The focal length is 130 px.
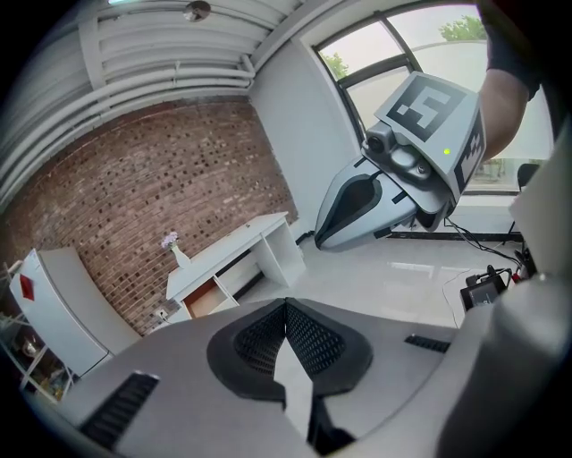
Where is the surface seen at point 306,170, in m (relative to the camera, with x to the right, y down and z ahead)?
(0.289, -0.835, 1.787)

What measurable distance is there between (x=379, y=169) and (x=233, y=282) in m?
1.69

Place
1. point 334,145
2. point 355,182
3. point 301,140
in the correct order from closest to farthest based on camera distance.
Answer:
point 355,182 < point 334,145 < point 301,140

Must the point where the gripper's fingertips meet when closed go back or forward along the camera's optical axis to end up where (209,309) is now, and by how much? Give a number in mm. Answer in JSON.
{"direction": "forward", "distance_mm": 714}

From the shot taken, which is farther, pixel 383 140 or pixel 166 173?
pixel 166 173

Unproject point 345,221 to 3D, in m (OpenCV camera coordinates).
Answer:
(0.060, -0.009, 0.129)

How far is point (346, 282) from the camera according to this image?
117.9cm

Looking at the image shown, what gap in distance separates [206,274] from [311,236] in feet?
5.67

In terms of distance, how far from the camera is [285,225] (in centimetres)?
140.2

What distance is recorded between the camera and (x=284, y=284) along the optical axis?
1.44 meters

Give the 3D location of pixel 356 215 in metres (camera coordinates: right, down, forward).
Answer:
(0.069, -0.015, 0.122)

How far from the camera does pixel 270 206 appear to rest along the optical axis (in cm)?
191.3

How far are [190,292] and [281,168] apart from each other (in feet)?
6.45

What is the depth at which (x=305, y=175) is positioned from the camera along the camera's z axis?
1.83 m

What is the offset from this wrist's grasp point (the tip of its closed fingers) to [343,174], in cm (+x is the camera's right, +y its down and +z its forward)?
(5.9, -11.7, 3.3)

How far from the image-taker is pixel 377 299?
88.7 centimetres

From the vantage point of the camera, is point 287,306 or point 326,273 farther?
point 326,273

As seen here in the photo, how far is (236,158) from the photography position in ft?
5.12

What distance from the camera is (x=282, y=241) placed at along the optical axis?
1.50 m

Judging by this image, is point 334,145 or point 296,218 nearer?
point 334,145

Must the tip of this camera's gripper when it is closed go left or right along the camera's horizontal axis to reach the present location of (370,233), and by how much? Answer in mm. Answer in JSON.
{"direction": "right", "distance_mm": 69}

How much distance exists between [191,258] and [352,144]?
2115mm

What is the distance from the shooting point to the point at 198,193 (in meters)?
1.30

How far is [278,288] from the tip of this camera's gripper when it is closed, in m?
1.48

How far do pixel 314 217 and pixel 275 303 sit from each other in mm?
2090

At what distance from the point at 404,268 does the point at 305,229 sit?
157.5 cm

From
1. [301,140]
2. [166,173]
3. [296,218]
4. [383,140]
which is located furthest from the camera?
[296,218]
